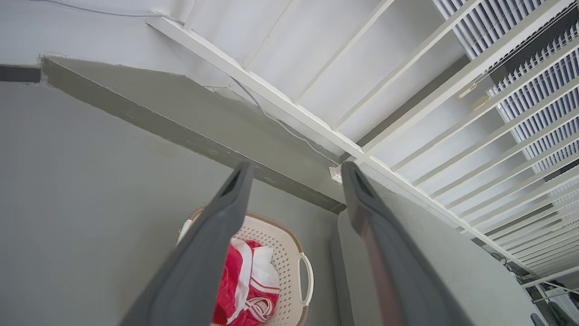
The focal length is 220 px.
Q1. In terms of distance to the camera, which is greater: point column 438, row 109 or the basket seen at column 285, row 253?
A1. Point column 438, row 109.

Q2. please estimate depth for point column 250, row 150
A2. 75.5 centimetres.

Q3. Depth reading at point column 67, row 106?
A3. 52.1 centimetres.

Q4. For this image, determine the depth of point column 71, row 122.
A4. 50.6 centimetres.

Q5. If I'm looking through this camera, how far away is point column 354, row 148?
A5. 89.9 centimetres.

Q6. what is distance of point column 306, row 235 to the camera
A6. 77.1 centimetres.

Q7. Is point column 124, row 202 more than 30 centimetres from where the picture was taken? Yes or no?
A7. Yes.

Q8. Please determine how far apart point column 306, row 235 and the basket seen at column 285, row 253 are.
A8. 22.7 centimetres.

